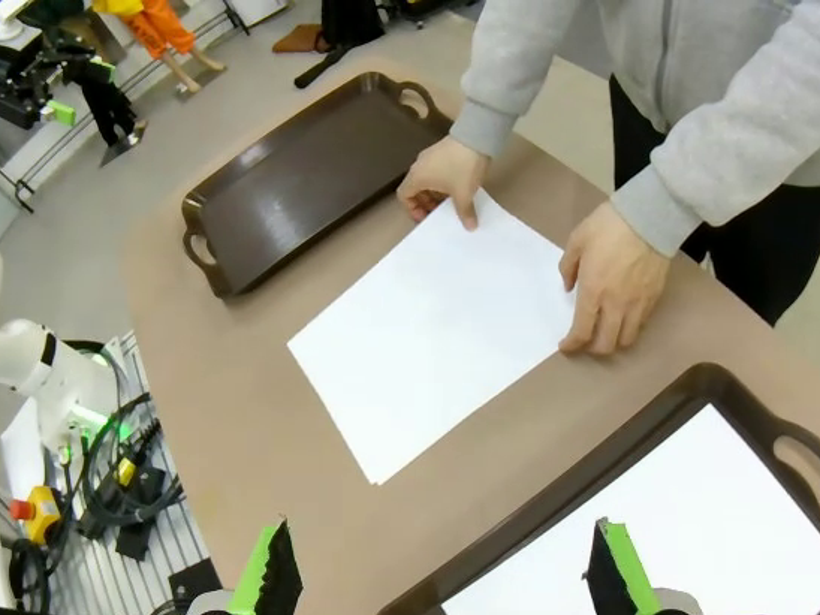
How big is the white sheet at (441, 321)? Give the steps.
True size ~ 30.1 cm
Opposite edges: (328, 409), (547, 240)
Size in the image = sqrt((547 - 328)**2 + (409 - 240)**2) = 277 px
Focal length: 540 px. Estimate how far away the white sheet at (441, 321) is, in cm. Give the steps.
Distance from the camera = focal length * true size / size in the image = 540 * 30.1 / 277 = 58.7 cm
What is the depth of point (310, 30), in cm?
276.3
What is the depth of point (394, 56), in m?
2.379
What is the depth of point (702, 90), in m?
0.468
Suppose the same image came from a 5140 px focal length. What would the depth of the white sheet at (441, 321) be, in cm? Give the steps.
Distance from the camera = focal length * true size / size in the image = 5140 * 30.1 / 277 = 558.5 cm
